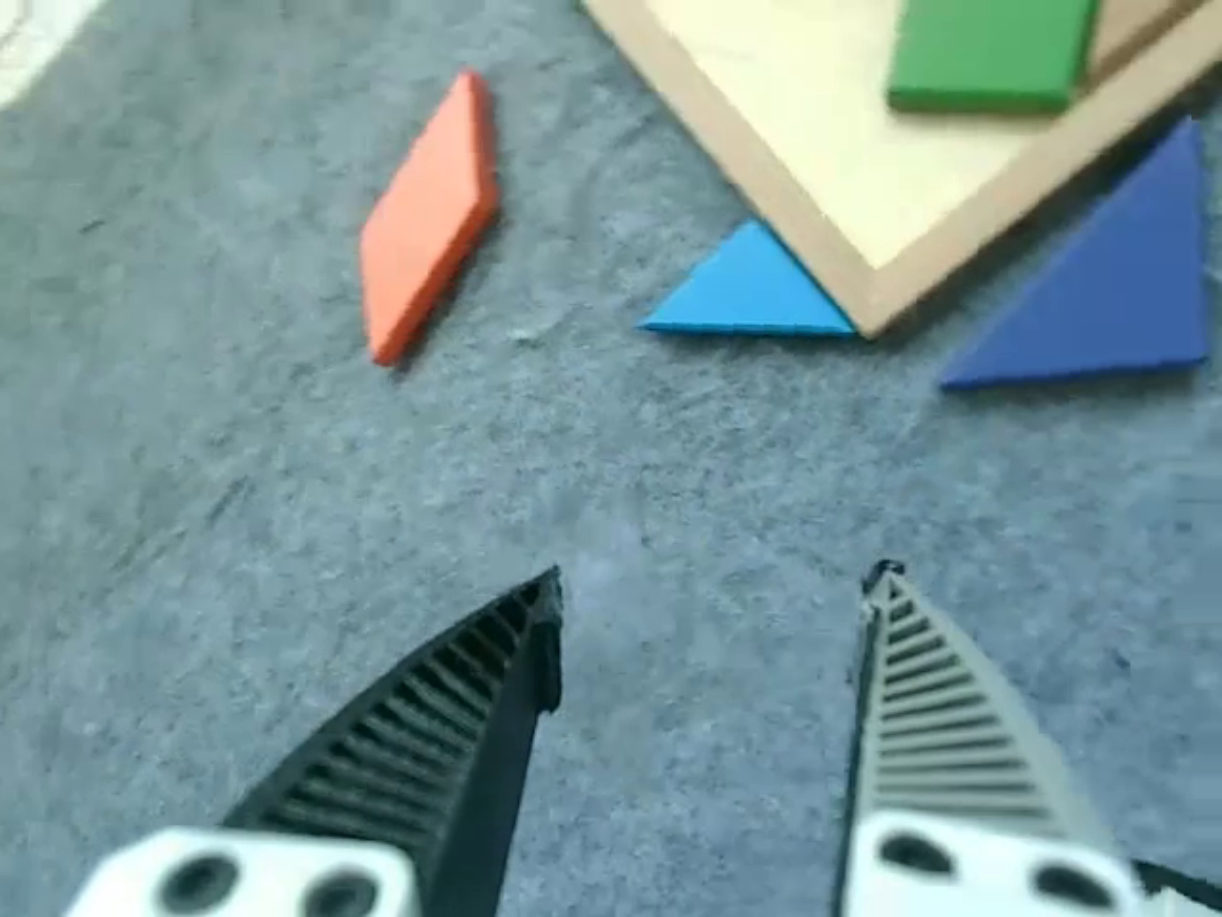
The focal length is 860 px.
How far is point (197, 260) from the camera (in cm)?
25.8
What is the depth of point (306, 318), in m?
0.244
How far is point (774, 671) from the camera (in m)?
0.197
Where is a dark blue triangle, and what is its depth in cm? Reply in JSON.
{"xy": [1110, 289], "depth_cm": 16.9}
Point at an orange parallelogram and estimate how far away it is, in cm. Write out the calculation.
Pixel: (430, 214)
Endpoints: (365, 323), (492, 118)
Apparent size = √((492 - 365)² + (323 - 118)²) = 241 px
Real size ≈ 6.2 cm
Distance from the camera = focal length × real size / apparent size = 860 × 6.2 / 241 = 22.1 cm
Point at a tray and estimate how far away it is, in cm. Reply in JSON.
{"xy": [802, 75], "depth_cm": 19.6}
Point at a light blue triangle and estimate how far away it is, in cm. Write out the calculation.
Pixel: (753, 293)
Endpoints: (746, 332), (750, 219)
Apparent size = √((750 - 746)² + (332 - 219)²) = 113 px
Real size ≈ 2.5 cm
Distance from the camera = focal length × real size / apparent size = 860 × 2.5 / 113 = 19.0 cm
